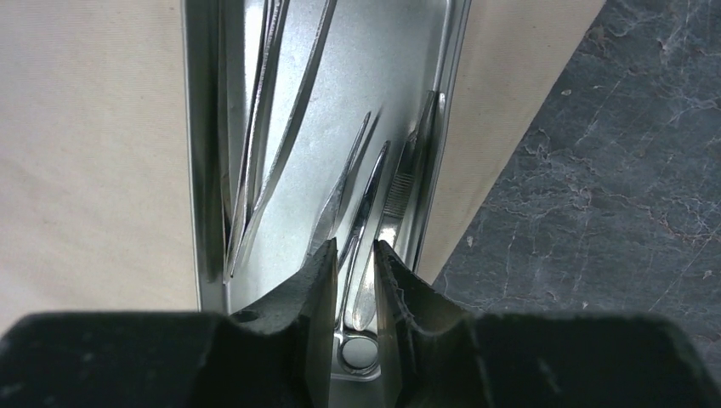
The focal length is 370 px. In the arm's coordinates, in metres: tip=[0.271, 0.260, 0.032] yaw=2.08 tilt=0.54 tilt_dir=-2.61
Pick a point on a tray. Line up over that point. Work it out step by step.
Tray: pixel (391, 48)
Spot straight below the gripper: (355, 226)
Error right in the image: about 0.014 m
Error up in the image: about 0.076 m
Image right, in the arm's axes = (cos(yaw), sin(yaw)) = (cos(2.08), sin(2.08)) = (-0.487, 0.873)
Image up, in the arm's axes = (-sin(yaw), cos(yaw)) = (-0.873, -0.487)
Move = error right * image right + error up * image up = 0.014 * (-0.487, 0.873) + 0.076 * (-0.873, -0.487) = (-0.073, -0.025) m
Target = tip + move = (0.271, 0.260) + (-0.073, -0.025) = (0.198, 0.235) m
Length of the move = sqrt((-0.073)^2 + (-0.025)^2) = 0.077 m
Lined up before the move (within 0.02 m)? 0.077 >= 0.02, so no
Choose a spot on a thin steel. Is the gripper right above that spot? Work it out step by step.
Thin steel: pixel (239, 257)
Spot straight below the gripper: (355, 226)
Error right in the image: about -0.056 m
Error up in the image: about -0.016 m
Image right, in the arm's axes = (cos(yaw), sin(yaw)) = (cos(2.08), sin(2.08)) = (-0.487, 0.873)
Image up, in the arm's axes = (-sin(yaw), cos(yaw)) = (-0.873, -0.487)
Move = error right * image right + error up * image up = -0.056 * (-0.487, 0.873) + (-0.016) * (-0.873, -0.487) = (0.041, -0.041) m
Target = tip + move = (0.271, 0.260) + (0.041, -0.041) = (0.312, 0.219) m
Length of the move = sqrt(0.041^2 + (-0.041)^2) = 0.058 m
Lined up (within 0.02 m)? 0.058 >= 0.02, so no
